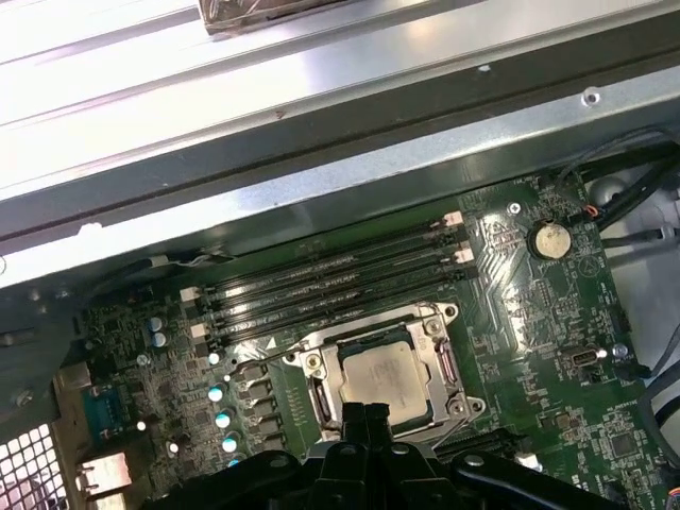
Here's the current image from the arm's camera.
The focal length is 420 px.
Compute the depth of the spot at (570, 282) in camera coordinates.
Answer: I'd say 24.0cm.
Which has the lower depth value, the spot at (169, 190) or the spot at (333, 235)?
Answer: The closer one is the spot at (169, 190).
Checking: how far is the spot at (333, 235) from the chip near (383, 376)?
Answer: 8.3cm
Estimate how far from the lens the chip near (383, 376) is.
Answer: Its depth is about 23.1cm.
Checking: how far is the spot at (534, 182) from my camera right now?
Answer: Depth: 24.2cm.
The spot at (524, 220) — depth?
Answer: I'd say 24.1cm.
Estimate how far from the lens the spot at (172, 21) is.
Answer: Around 27.1cm.
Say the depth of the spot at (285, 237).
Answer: Its depth is about 23.7cm.
